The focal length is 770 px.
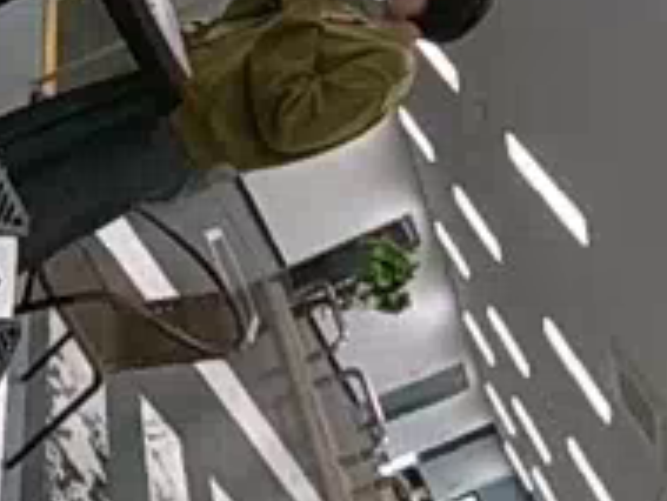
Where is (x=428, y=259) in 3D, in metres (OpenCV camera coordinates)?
(1.112, 0.111, 9.343)

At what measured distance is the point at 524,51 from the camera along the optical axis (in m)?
5.46

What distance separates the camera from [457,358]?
951.4 centimetres

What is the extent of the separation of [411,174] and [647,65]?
550.3 centimetres

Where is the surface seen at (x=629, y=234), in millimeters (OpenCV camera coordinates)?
(1858, -97, 5048)

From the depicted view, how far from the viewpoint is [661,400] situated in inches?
227.71

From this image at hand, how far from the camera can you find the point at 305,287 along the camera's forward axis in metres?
8.85

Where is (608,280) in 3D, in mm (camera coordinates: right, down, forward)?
(1964, 221, 5727)

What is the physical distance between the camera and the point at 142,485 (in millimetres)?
2819

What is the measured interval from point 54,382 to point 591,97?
3616 millimetres

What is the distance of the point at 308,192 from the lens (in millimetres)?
9323

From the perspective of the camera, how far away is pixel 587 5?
433.3 cm

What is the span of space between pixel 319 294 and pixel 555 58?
445.8cm

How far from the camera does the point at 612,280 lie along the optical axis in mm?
5630

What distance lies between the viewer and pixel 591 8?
169.92 inches
